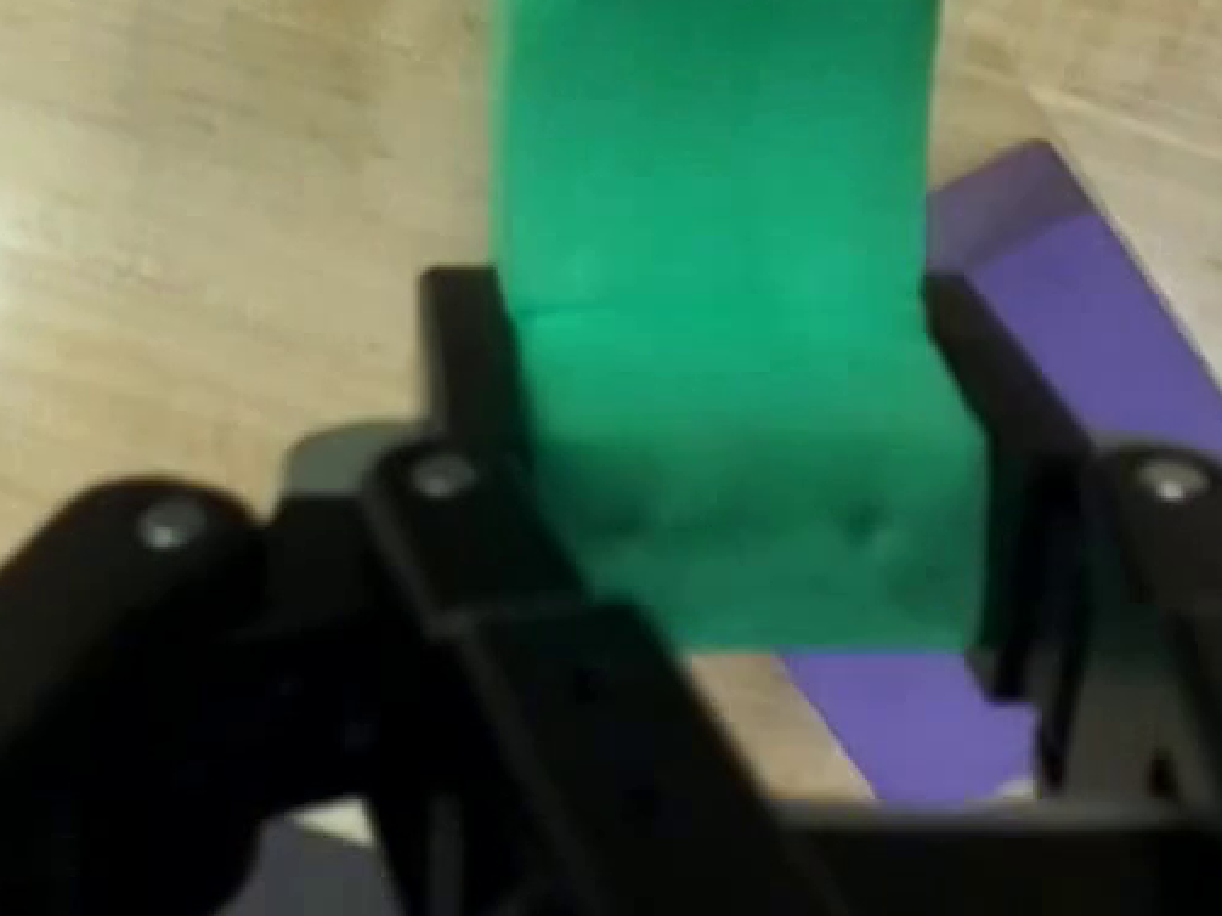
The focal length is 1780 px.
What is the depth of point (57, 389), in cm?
32.6
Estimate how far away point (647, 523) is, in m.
0.142
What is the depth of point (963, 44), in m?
0.281
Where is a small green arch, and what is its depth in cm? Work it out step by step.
Position in the image: (737, 151)
Opposite edges: (492, 151), (927, 154)
Size in pixels = √((927 - 492)² + (154 - 151)²) = 435 px
True size ≈ 3.7 cm
Depth = focal length × true size / size in pixels = 1780 × 3.7 / 435 = 15.1 cm
